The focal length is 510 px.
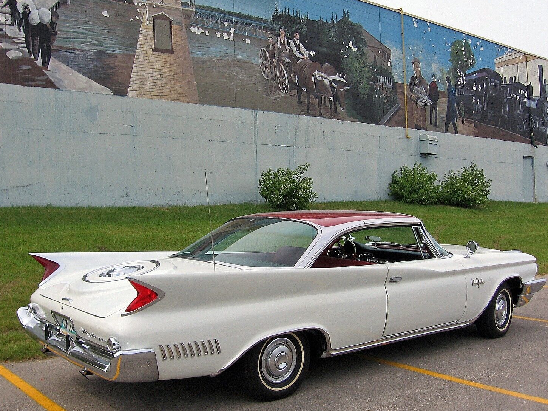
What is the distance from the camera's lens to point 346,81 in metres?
20.9

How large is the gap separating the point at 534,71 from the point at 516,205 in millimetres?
9486

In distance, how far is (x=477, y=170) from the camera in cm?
2441

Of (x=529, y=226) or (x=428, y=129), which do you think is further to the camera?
(x=428, y=129)

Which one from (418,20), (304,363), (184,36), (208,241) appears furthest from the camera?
(418,20)

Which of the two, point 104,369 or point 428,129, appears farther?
point 428,129

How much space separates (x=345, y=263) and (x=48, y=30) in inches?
501

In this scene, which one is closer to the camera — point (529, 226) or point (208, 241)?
point (208, 241)

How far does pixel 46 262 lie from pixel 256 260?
1975 millimetres

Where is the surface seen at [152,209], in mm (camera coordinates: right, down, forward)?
(-3565, 115, 15053)

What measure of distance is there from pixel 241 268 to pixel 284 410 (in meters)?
1.08

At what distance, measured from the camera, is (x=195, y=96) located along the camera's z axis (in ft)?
54.3

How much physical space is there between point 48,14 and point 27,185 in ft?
15.8

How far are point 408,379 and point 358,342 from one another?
610 mm

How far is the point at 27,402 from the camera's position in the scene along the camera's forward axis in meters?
3.92

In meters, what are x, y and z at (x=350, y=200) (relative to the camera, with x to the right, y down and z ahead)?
(3.09, -0.19, 20.71)

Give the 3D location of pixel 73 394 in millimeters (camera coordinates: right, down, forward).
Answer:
(-1574, 1481, 4059)

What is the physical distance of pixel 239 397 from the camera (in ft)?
12.9

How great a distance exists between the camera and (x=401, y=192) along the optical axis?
21984mm

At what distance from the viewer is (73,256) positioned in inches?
190

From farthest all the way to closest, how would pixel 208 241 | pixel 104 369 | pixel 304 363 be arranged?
1. pixel 208 241
2. pixel 304 363
3. pixel 104 369

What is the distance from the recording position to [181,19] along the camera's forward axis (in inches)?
644

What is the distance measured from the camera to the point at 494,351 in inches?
207
